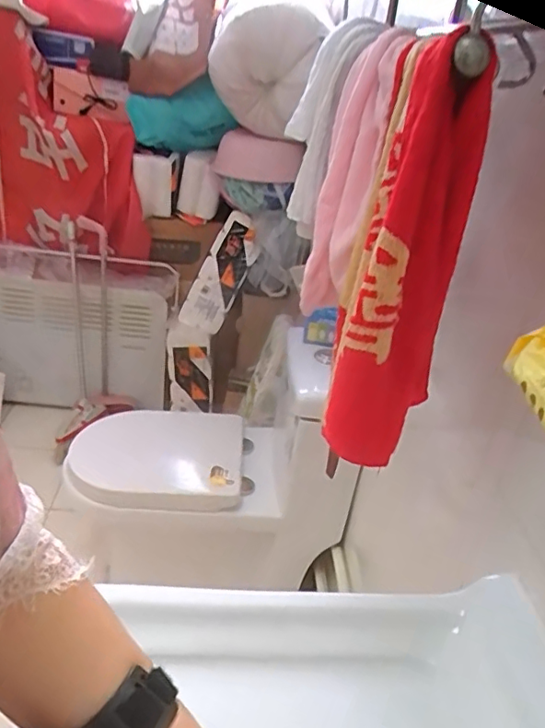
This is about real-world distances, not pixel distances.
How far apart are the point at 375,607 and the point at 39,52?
7.023 ft

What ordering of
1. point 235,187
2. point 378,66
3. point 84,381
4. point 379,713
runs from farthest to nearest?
point 84,381, point 235,187, point 378,66, point 379,713

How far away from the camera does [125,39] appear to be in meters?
2.002

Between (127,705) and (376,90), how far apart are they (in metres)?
0.557

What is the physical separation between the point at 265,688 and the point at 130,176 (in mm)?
1887

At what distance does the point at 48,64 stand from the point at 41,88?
8.4 cm

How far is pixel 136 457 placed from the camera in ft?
5.433

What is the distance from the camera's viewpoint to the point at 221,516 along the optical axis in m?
1.278

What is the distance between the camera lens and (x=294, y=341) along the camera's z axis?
1.331m

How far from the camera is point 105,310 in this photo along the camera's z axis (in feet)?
6.863

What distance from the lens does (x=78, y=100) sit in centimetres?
204.8

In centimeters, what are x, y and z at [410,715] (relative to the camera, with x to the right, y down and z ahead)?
(12.1, 30.8, 50.2)

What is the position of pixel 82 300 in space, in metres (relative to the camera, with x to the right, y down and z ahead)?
(-0.689, -0.229, 2.077)

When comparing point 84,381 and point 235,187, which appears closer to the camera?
point 235,187

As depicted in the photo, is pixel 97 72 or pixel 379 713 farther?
pixel 97 72

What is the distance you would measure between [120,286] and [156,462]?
75.9 cm

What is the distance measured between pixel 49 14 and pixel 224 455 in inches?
65.57

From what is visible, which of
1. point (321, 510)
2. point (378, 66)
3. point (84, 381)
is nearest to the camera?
point (378, 66)

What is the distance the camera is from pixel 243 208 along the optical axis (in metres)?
1.903

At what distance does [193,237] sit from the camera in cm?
210.8

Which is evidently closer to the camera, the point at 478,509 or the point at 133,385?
the point at 478,509

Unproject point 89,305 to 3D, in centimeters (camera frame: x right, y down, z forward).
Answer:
(-66.2, -21.2, 207.5)

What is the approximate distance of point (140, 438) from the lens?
166.4cm
